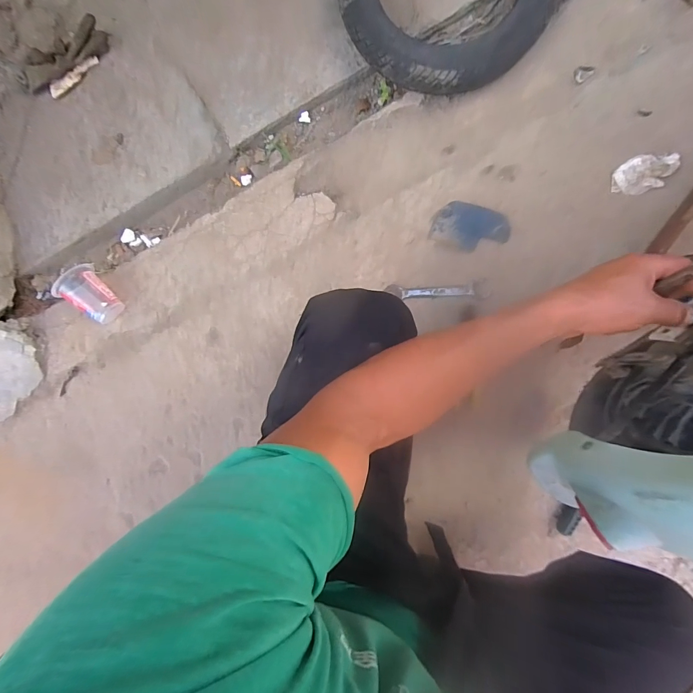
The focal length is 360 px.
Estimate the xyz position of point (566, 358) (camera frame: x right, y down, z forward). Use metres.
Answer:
(0.410, 0.023, 0.673)

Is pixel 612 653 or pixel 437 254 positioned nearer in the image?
pixel 612 653

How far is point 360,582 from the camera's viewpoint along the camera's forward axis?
1.410ft

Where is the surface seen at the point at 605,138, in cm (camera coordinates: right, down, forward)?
(45.5, -36.7, 63.6)

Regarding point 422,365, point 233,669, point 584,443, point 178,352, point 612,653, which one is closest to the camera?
point 233,669

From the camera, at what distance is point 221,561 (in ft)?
0.518

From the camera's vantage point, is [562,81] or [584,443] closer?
[584,443]

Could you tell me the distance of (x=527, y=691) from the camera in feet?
1.489

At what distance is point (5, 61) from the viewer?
0.713 m

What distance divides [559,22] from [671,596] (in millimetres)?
913

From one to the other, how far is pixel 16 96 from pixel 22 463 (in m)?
0.821

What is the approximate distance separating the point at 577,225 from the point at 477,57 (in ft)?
1.097

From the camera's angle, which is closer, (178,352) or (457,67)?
(457,67)

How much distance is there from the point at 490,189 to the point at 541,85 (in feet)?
0.637

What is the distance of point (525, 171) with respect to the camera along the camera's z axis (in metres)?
0.656

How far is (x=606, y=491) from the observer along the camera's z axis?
34.9 cm

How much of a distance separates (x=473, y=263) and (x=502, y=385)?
0.242 metres

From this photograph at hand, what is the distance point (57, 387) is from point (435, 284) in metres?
0.849

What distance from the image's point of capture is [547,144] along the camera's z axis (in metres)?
0.647

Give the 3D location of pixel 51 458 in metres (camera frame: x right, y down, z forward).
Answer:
(-0.731, 0.278, 0.897)

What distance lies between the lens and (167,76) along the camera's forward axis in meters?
0.690

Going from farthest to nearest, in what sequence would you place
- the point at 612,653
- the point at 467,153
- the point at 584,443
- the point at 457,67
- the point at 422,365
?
the point at 467,153 > the point at 457,67 > the point at 612,653 > the point at 584,443 > the point at 422,365

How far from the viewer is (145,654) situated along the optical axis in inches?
4.80
